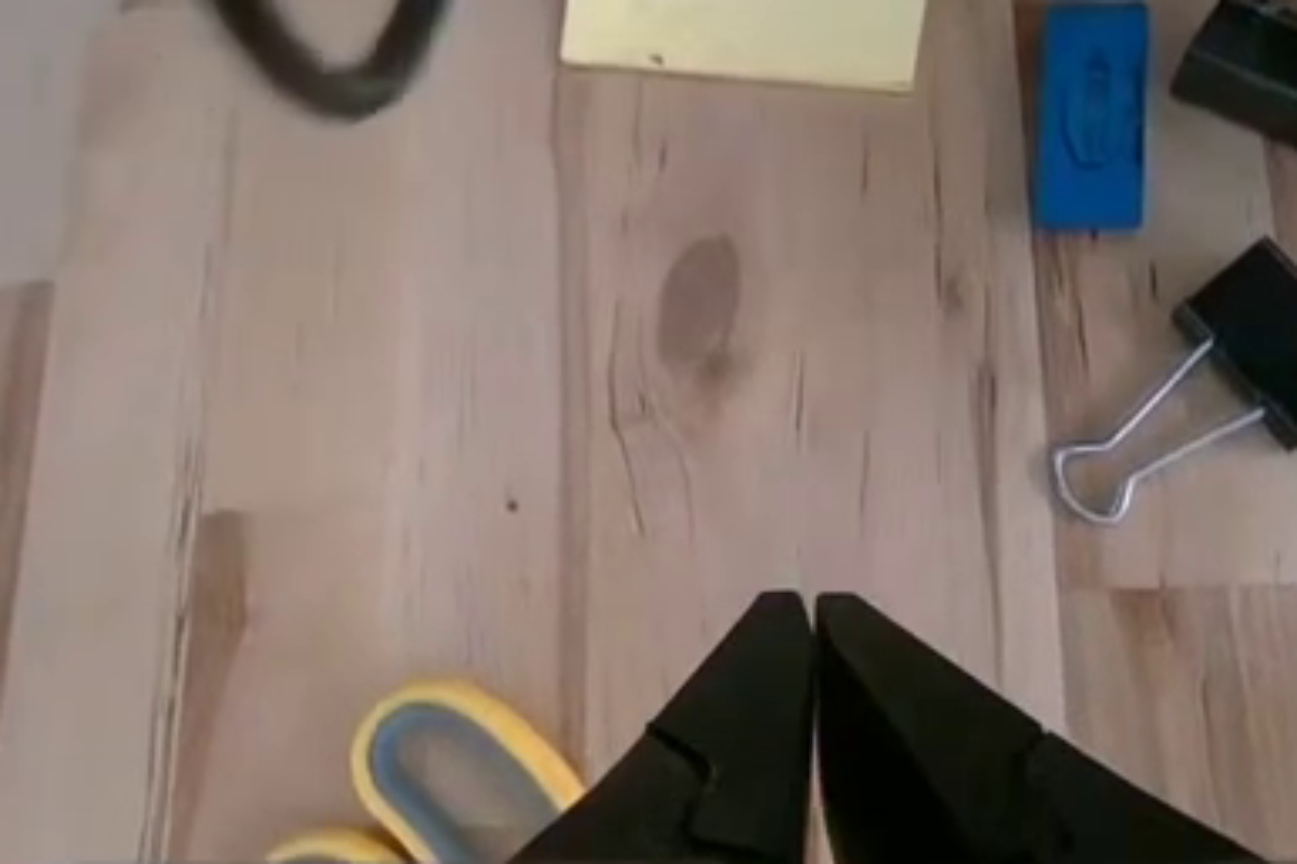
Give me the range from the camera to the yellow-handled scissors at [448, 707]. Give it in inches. 7.9
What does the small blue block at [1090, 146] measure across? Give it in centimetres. 1.9
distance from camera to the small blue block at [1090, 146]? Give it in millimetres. 205
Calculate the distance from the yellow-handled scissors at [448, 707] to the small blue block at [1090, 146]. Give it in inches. 6.3
